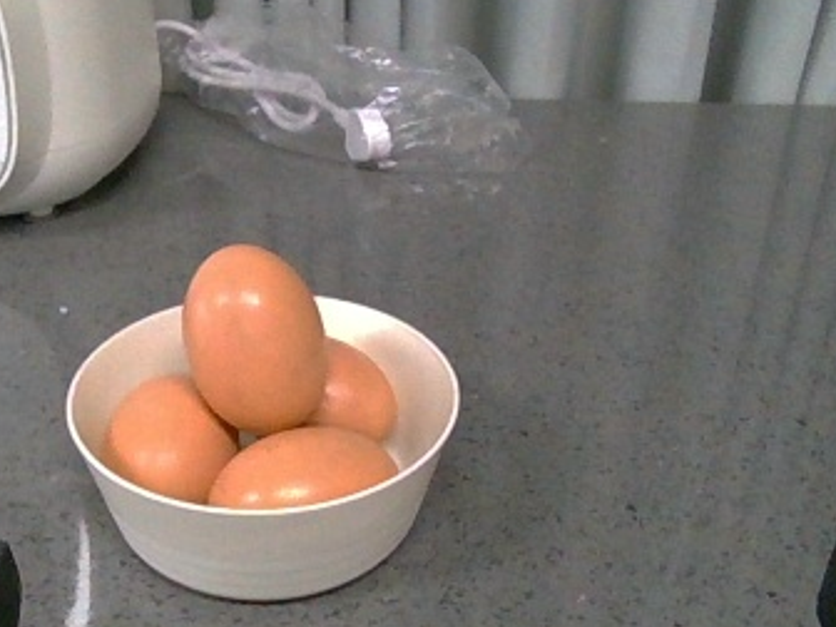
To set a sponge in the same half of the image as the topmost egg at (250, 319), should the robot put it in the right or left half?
Left.

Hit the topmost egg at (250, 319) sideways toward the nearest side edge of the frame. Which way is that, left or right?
Left.

